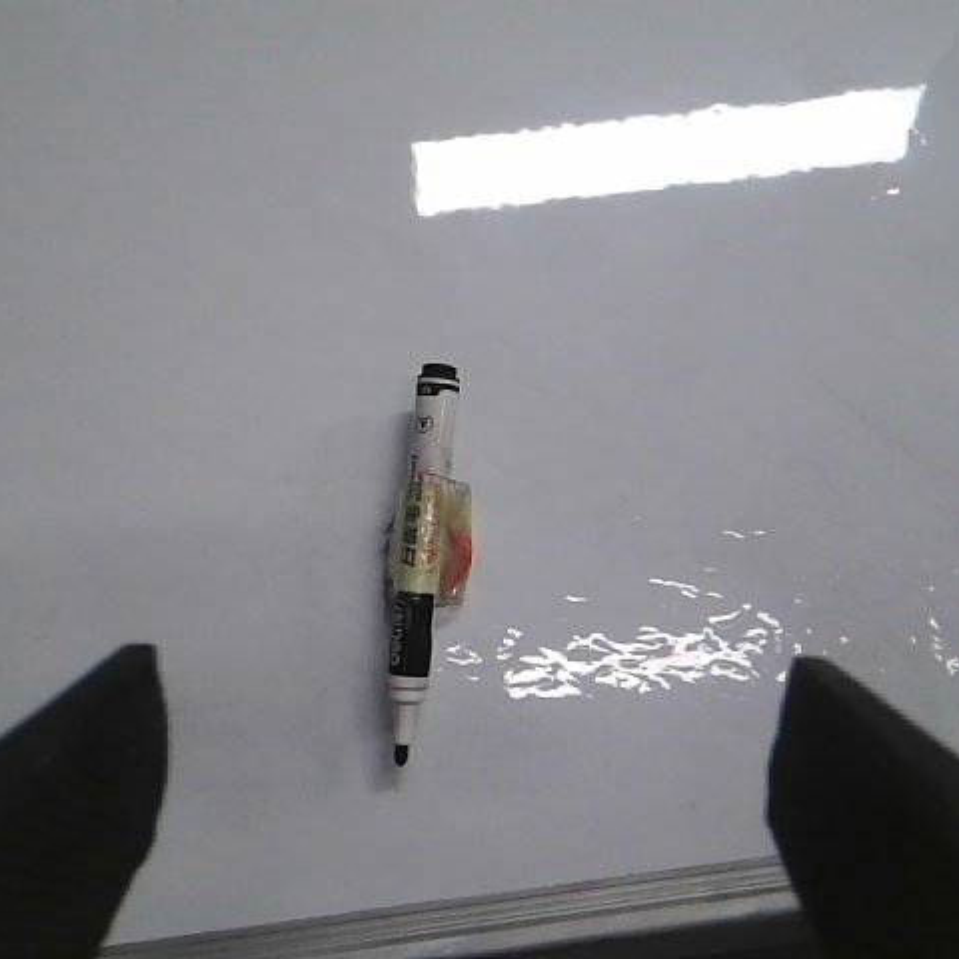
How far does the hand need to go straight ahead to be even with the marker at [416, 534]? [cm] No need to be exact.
21 cm

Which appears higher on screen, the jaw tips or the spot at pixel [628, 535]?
The spot at pixel [628, 535]

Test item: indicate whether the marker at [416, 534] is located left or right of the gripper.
Left

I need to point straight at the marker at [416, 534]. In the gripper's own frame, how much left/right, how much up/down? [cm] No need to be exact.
Left: 2 cm; down: 8 cm

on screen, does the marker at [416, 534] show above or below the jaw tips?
Above

